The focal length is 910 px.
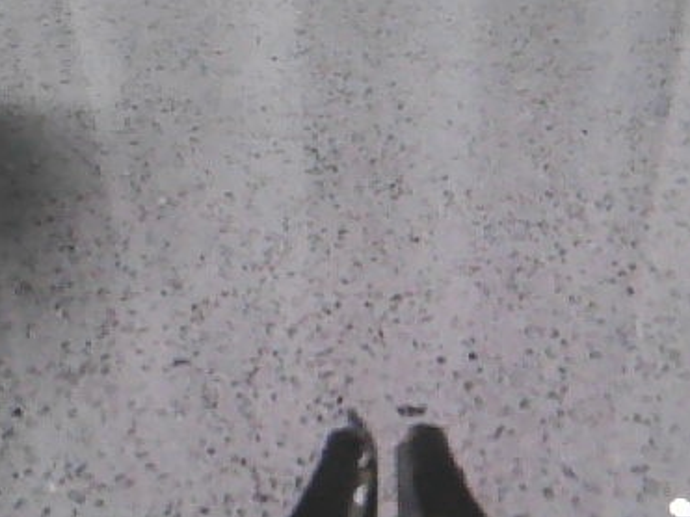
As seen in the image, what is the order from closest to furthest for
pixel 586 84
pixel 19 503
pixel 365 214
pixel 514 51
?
1. pixel 19 503
2. pixel 365 214
3. pixel 586 84
4. pixel 514 51

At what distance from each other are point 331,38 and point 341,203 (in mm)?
132

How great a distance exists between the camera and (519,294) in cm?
22.7

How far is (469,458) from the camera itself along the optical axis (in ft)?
0.601

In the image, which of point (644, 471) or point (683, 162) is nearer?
point (644, 471)

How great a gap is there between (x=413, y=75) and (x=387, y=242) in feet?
0.374

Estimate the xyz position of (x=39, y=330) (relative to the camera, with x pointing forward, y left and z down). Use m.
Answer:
(0.222, 0.073, 0.017)

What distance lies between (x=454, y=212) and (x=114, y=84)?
150mm

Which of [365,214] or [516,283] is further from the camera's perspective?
[365,214]

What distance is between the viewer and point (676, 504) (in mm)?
172

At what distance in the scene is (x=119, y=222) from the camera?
0.856ft

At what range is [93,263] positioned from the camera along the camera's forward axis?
0.802 feet

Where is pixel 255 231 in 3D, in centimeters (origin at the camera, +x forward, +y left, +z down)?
(25.5, 2.5, -0.8)

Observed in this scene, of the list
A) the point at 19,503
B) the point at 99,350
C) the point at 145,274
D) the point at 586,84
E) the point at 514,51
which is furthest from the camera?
the point at 514,51

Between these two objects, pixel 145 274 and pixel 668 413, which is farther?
pixel 145 274

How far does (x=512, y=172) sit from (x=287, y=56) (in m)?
0.121

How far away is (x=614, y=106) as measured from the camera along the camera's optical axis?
0.314 metres

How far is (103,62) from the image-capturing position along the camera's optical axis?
1.174 feet

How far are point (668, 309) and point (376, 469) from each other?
0.144 meters

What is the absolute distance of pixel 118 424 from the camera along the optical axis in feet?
0.638

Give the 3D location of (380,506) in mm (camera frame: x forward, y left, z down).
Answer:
(91, -4, 25)

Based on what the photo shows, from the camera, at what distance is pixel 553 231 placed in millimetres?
251

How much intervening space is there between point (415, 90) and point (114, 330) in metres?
0.157
